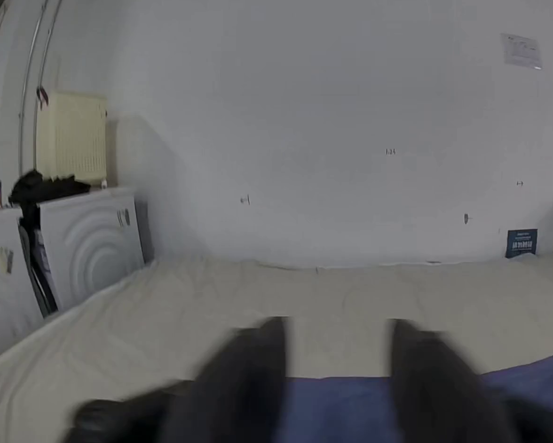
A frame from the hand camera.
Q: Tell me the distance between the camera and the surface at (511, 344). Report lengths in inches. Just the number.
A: 15.6
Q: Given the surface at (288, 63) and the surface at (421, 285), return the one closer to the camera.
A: surface at (421, 285)
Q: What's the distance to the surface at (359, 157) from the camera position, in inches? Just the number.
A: 40.8
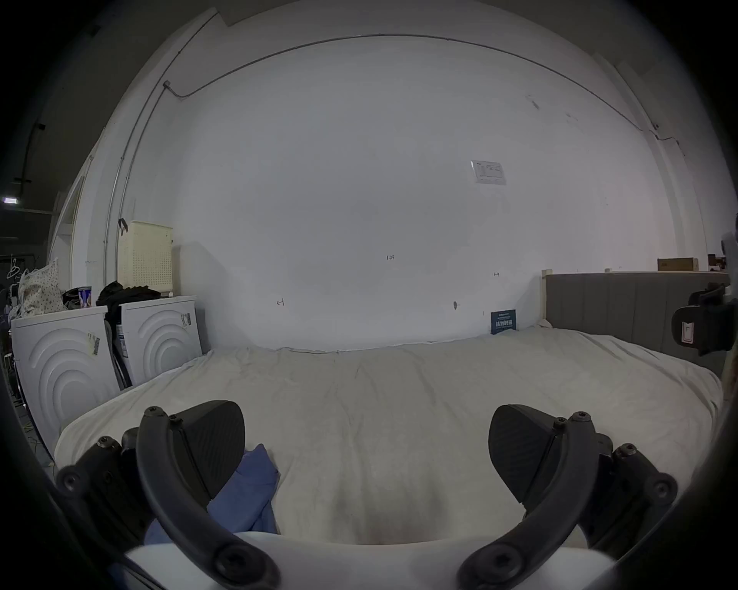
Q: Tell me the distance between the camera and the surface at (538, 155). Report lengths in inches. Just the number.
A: 41.5
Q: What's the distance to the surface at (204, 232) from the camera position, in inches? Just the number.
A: 47.8
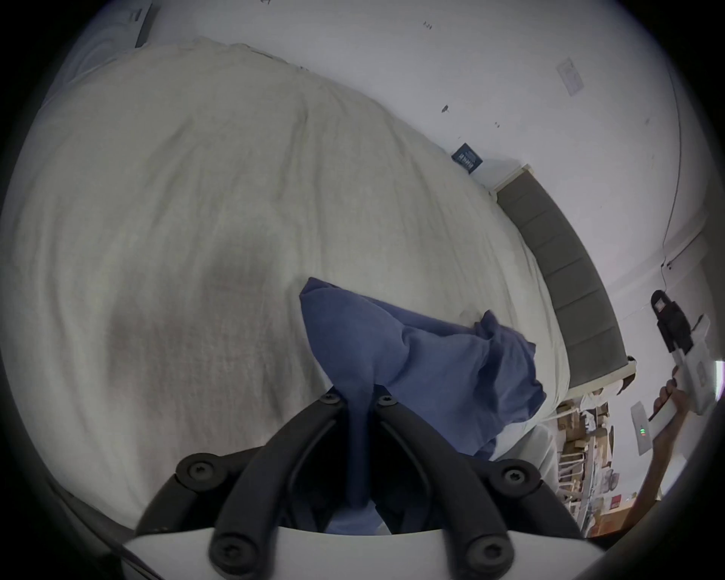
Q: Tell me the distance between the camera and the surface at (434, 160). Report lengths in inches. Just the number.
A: 22.6
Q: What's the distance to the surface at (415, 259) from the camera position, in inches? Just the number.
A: 10.0
